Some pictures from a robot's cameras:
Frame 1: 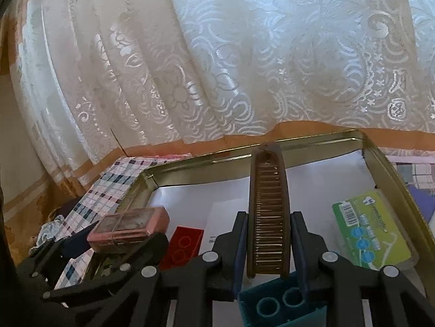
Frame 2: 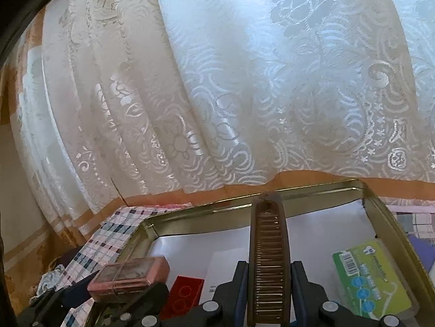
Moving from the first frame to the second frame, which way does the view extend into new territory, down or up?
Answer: up
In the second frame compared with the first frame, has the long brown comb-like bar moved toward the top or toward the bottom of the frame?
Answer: toward the bottom
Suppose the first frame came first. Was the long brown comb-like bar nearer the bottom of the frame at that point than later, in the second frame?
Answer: no
